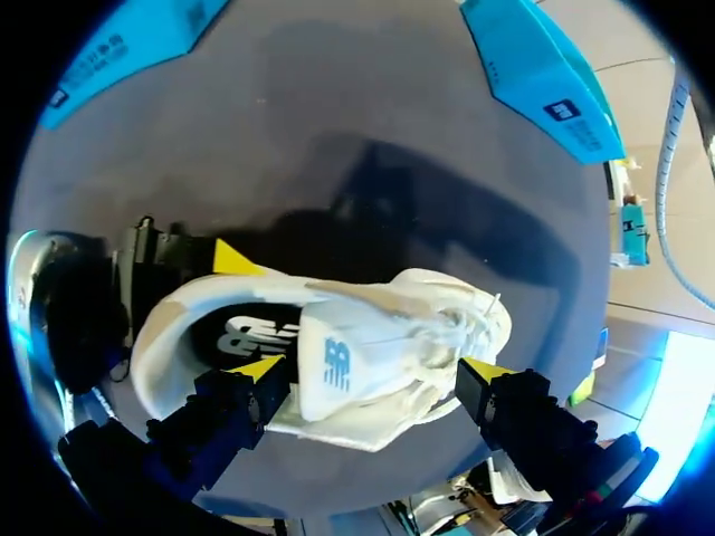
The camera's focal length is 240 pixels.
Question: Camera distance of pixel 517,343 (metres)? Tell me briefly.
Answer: I'd say 0.292 meters.

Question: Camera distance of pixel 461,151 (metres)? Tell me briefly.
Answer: I'd say 0.225 meters.

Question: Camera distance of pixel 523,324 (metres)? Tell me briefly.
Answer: I'd say 0.292 meters.

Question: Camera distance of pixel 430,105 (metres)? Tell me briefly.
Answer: I'd say 0.207 meters.

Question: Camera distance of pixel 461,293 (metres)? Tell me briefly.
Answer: I'd say 0.179 meters.

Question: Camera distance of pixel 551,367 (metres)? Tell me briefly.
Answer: I'd say 0.356 meters.

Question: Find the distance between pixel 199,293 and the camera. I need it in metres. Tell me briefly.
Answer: Pixel 199,293 sits about 0.092 meters away.

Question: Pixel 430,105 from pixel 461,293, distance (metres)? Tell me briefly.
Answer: I get 0.205 meters.

